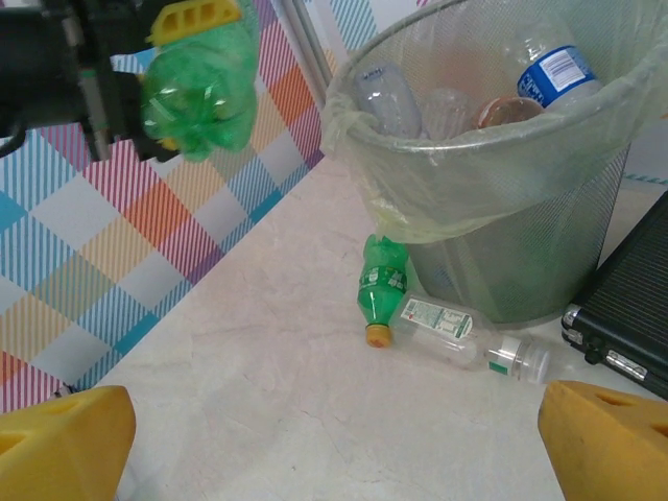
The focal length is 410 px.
What's your best estimate of how long the bottle at pixel (455, 333) is? In centimetres, please.
16 centimetres
Not the length, the width: how wide is the bottle at pixel (455, 333)? In centimetres, please.
6 centimetres
Estimate how far from the lens the bin is. In centimetres, please.
31 centimetres
What's the camera depth reading for the bottle at pixel (455, 333)? In centimetres, please.
43 centimetres
